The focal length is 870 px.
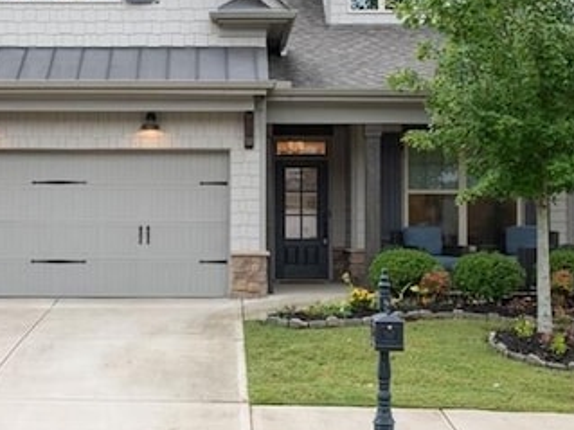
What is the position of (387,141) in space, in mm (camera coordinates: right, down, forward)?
(1826, -1354, 16092)

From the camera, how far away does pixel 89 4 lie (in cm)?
1365

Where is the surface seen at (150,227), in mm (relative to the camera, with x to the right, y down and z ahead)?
(-2166, 200, 13656)

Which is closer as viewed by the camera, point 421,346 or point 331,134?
point 421,346

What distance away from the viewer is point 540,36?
9551mm

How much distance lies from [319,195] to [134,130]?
4.42 metres

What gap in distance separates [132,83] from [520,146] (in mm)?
5703

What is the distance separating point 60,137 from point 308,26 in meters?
5.66

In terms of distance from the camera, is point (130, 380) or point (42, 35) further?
point (42, 35)

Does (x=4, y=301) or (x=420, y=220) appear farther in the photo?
(x=420, y=220)

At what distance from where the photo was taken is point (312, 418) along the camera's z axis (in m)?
7.87

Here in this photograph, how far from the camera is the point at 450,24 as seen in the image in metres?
10.2

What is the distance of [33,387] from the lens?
28.4 feet

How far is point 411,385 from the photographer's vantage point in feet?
29.6

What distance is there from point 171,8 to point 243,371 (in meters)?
6.78

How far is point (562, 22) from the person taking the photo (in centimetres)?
991

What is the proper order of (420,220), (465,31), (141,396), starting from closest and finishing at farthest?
1. (141,396)
2. (465,31)
3. (420,220)

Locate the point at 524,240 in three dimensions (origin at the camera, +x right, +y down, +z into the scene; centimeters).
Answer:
(418, 44, 1586)

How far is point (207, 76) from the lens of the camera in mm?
13107

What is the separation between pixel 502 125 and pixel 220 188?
17.3 feet

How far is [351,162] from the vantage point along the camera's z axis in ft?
54.0

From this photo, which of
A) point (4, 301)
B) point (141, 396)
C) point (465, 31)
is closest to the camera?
point (141, 396)

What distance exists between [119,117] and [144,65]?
92 centimetres
